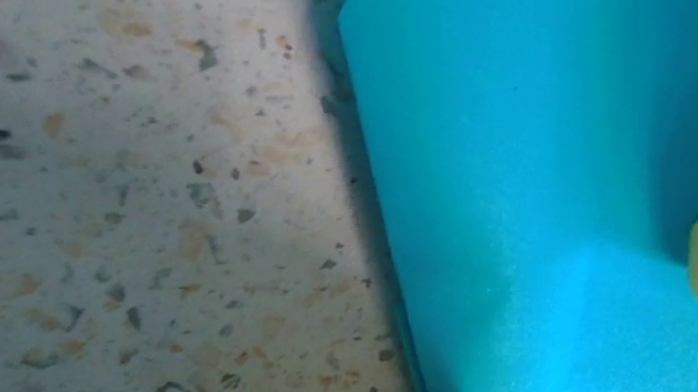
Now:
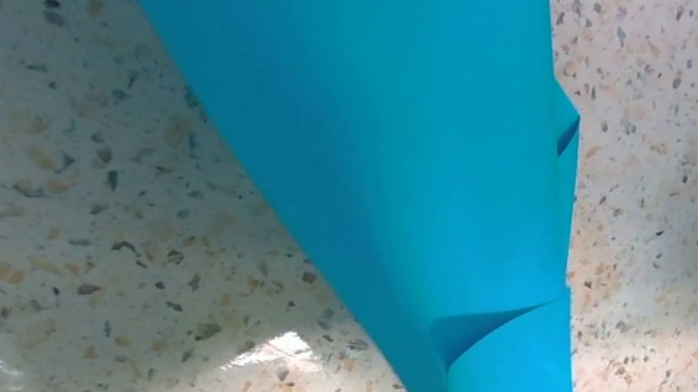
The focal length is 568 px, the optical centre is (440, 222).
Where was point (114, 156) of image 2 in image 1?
[127, 290]
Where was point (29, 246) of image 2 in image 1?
out of view
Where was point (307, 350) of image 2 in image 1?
out of view
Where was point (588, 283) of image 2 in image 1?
hidden
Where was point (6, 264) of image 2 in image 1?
out of view
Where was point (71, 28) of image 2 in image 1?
[33, 157]
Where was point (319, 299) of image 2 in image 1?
[402, 375]
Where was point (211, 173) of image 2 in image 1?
[245, 275]
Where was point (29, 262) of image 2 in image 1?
out of view
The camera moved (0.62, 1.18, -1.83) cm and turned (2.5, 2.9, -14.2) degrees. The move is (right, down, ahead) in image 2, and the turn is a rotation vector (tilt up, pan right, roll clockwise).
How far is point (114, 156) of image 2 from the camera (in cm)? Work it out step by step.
Same point in image 1: (127, 290)
Lens distortion: small
With the camera's turn undone = (127, 290) rotated by (-2.5, -2.9, 14.2) degrees = (77, 232)
Disparity in y = 232 - 156 = 76 px
Pixels from centre = 232 - 222 = 10 px
Depth = (focal length * move down - pixels from centre * move ahead) / disparity = (568 * 1.18 - 10 * (-1.83)) / 76 = (670.24 - (-18.3)) / 76 = 688.54 / 76 = 9.1 cm
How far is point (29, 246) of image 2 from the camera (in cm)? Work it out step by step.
Same point in image 1: out of view, so can't triangulate
Depth: about 8.6 cm
